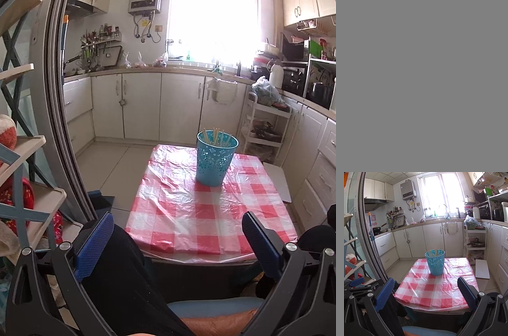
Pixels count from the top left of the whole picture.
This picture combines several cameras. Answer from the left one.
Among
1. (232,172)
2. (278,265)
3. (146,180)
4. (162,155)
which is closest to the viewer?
(278,265)

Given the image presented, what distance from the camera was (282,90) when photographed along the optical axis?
105.6 centimetres

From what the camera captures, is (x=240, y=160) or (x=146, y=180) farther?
(x=240, y=160)

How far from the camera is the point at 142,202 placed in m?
0.460

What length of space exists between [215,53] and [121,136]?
57.35 inches

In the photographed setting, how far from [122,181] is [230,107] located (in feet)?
3.631

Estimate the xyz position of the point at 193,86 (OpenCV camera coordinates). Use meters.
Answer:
(0.210, -0.694, 1.223)

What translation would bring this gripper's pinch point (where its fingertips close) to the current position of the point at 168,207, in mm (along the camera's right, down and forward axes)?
(-5, 80, 317)

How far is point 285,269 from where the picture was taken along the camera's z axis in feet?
0.153

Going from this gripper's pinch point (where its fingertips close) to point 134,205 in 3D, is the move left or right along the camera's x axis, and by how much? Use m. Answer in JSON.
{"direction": "left", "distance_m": 0.103}

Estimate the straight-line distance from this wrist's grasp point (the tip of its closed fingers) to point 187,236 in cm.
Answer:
27.7

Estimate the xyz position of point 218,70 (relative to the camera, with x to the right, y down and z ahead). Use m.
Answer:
(0.426, -0.838, 1.137)

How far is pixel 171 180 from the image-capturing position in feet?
1.810

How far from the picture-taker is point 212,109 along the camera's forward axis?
4.295 ft

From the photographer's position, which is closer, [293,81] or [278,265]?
[278,265]

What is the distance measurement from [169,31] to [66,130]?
70.22 inches

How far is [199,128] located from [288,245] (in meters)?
1.456

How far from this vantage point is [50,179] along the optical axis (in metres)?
0.448

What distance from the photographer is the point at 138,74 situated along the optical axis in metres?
1.213

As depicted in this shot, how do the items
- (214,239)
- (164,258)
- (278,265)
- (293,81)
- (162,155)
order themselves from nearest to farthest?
1. (278,265)
2. (164,258)
3. (214,239)
4. (162,155)
5. (293,81)

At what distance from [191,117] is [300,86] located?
1.122m

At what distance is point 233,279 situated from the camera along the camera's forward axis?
0.599 metres

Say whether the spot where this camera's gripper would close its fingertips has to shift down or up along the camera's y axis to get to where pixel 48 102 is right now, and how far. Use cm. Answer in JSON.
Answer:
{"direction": "up", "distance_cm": 21.2}

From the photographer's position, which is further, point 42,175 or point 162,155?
point 162,155

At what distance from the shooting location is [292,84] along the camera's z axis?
105.9 cm

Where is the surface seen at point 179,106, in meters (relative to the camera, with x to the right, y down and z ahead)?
(0.096, -0.551, 1.342)

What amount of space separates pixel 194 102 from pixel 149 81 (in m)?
0.440
